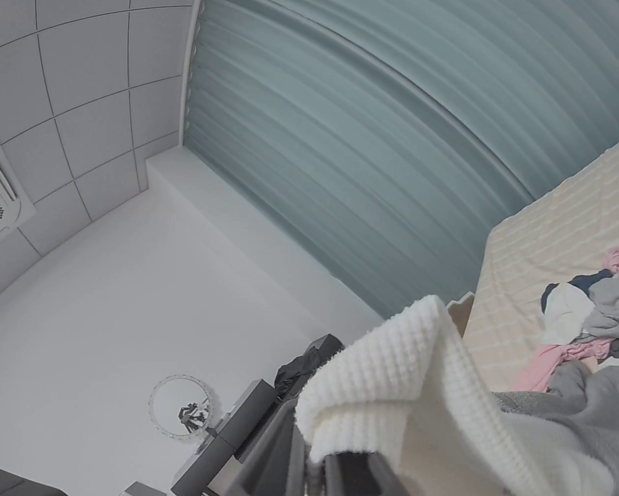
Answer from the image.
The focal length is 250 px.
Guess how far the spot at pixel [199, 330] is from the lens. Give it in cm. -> Roughly 200.8 cm from the viewpoint.
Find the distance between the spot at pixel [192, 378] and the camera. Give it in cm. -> About 174.9 cm from the camera.
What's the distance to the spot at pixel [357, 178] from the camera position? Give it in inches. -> 65.4 in or so.
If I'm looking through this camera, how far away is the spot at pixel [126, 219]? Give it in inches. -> Depth: 89.0 in.
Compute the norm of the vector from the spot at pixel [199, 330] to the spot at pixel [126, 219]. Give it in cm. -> Close to 139.1 cm.
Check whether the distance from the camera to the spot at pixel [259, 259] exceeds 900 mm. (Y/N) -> Y
